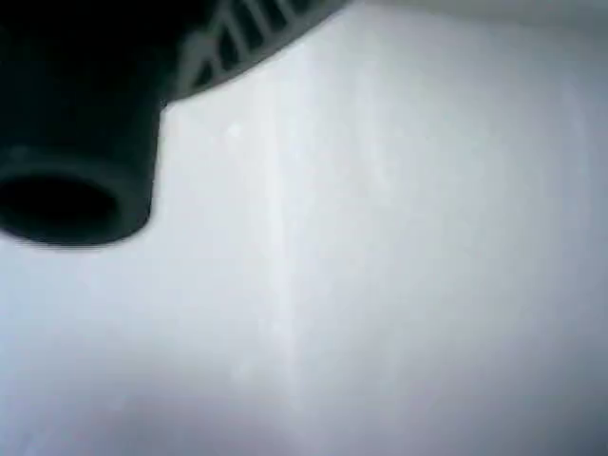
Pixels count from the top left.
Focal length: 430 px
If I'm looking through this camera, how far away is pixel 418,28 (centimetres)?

16.7 centimetres

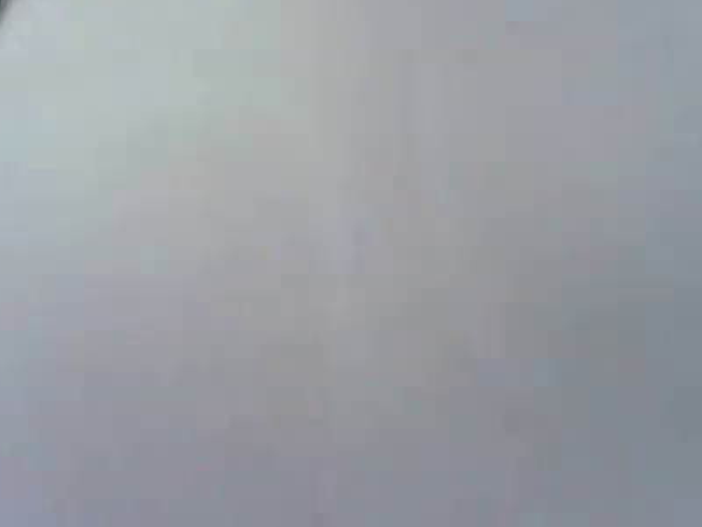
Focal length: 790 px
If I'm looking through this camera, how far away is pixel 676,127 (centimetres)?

21.8 centimetres

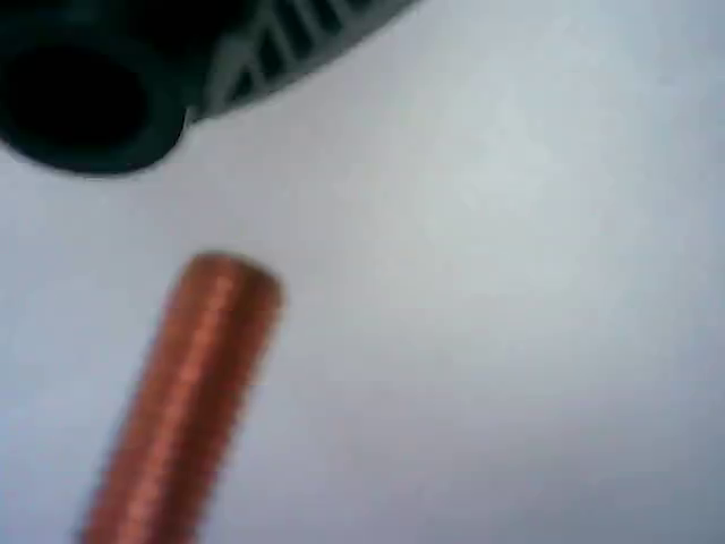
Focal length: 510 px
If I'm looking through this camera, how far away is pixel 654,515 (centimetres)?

19.3 centimetres

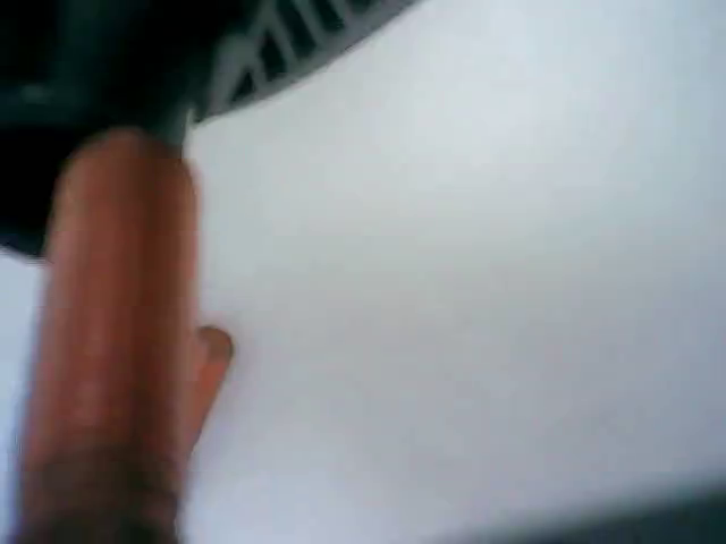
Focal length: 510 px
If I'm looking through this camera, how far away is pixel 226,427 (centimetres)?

20.9 centimetres

